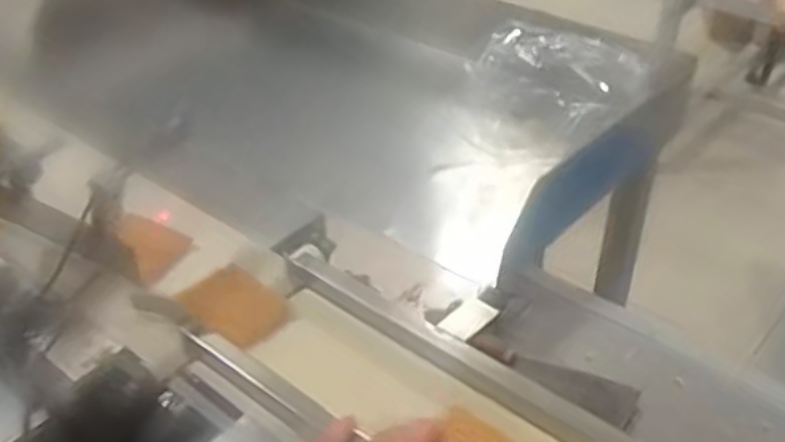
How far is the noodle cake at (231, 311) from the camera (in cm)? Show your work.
Edge pixels: (172, 296), (290, 315)
True size: about 10.9 cm
Size in pixels = sqrt((290 - 172)^2 + (315 - 296)^2) = 120 px
Focal length: about 800 px
Depth = focal length * true size / size in pixels = 800 * 10.9 / 120 = 72.7 cm
